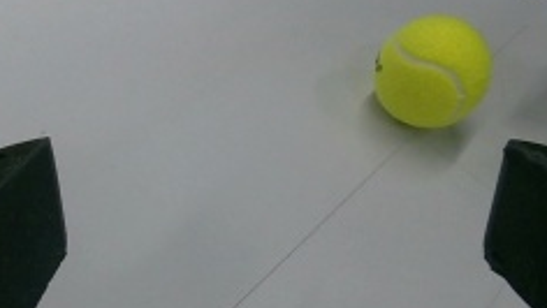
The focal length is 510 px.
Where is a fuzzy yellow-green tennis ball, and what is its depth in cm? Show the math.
Position in the image: (432, 75)
Opposite edges: (376, 70), (490, 70)
Apparent size = 490 - 376 = 114 px
True size: about 6.2 cm
Depth = focal length * true size / apparent size = 510 * 6.2 / 114 = 27.7 cm
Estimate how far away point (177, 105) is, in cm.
30.3
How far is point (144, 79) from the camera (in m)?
0.31
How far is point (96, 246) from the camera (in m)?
0.24
